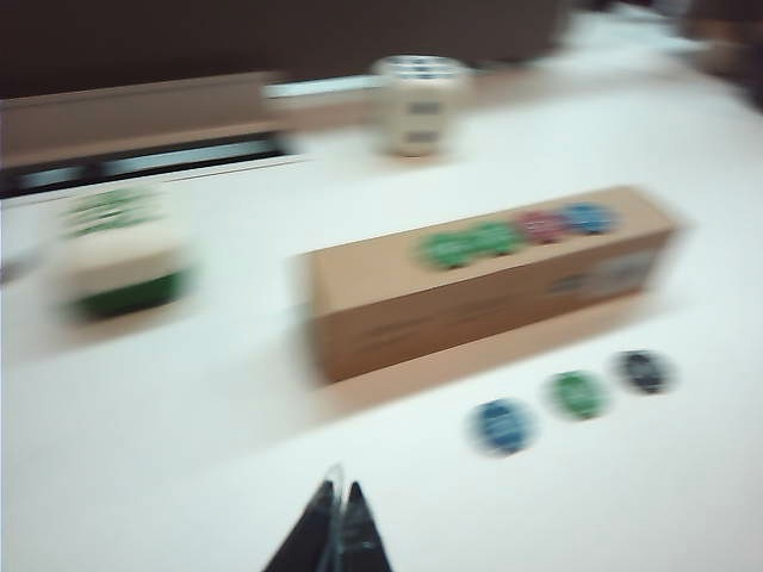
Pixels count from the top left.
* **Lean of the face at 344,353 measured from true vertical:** 3°
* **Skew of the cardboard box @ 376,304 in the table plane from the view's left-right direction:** 21°
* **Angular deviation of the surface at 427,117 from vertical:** 1°
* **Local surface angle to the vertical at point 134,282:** 1°
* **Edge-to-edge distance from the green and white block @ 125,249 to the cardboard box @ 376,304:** 100mm
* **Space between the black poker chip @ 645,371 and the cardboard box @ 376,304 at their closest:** 45mm
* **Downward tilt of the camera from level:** 43°
